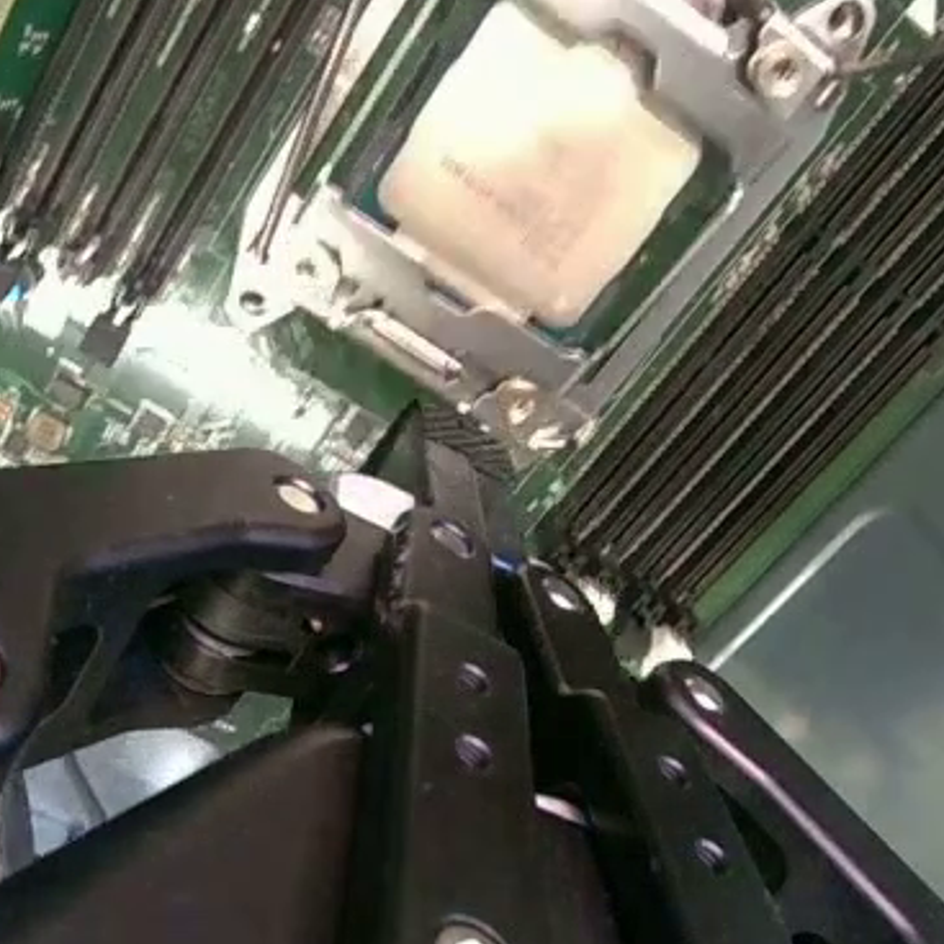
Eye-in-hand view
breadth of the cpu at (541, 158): 4.4 cm
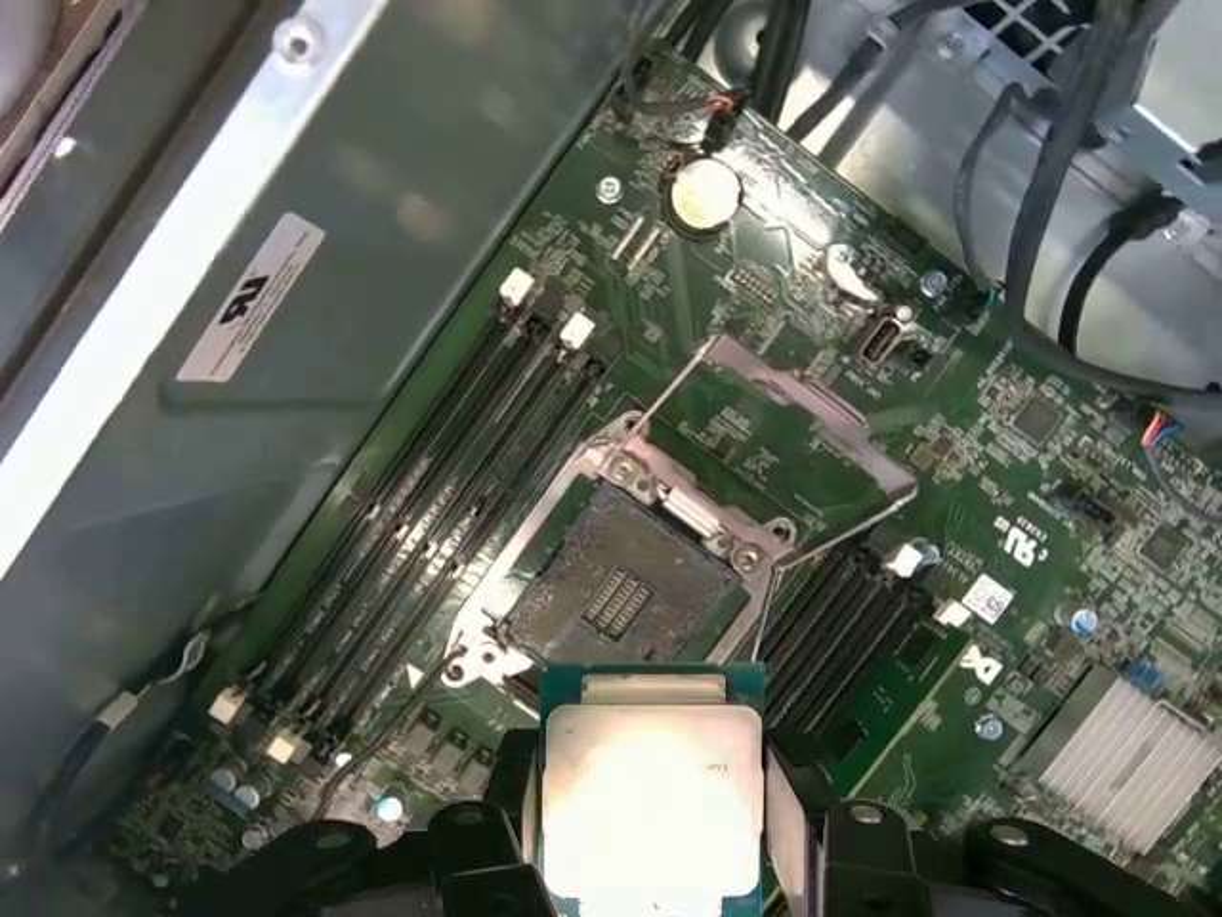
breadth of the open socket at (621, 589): 7.9 cm
